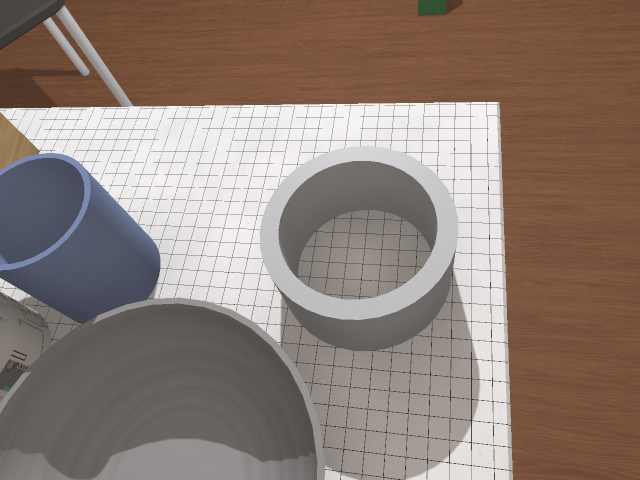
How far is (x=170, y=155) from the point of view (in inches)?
13.73

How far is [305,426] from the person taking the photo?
0.22m

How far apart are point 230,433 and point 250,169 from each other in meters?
0.16

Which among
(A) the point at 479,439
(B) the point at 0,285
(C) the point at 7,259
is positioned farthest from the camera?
(B) the point at 0,285

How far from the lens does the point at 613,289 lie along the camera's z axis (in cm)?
111.1

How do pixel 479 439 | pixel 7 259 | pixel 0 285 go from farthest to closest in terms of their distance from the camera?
pixel 0 285
pixel 7 259
pixel 479 439

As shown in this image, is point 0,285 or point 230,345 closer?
point 230,345

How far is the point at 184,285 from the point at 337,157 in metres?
0.12

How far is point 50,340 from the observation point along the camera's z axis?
0.951ft

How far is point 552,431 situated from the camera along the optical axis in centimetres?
100.0

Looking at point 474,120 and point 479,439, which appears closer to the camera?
point 479,439

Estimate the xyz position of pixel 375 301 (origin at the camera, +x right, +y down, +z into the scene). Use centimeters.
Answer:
(2.4, 2.7, 22.4)

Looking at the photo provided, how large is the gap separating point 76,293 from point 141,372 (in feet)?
0.17

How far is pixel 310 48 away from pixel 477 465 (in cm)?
157.1

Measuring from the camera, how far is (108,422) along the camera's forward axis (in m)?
0.26

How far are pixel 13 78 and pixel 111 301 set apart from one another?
6.242 feet

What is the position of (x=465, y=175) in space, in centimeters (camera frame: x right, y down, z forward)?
(8.6, -3.8, 30.3)

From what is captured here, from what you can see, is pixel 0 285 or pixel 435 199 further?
pixel 0 285

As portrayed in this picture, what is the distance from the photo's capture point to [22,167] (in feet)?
0.85

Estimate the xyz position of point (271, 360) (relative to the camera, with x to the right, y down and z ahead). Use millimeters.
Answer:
(-22, 55, 234)

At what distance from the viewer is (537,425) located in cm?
100.9

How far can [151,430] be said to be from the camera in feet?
0.84

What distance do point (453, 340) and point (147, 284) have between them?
0.566 ft
